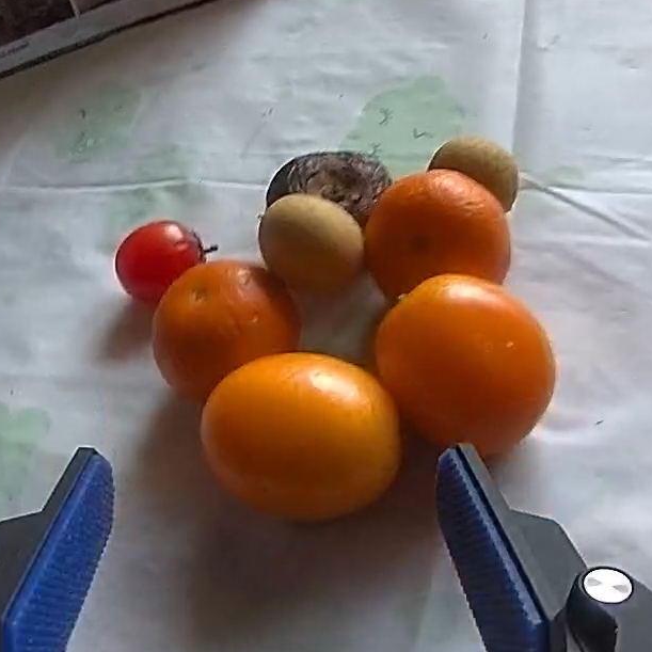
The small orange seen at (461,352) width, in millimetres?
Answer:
40 millimetres
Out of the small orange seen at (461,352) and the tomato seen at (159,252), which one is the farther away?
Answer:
the tomato
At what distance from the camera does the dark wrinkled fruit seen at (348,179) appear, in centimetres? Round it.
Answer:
19 centimetres
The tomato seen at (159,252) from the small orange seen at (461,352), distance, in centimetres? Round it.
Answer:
10 centimetres
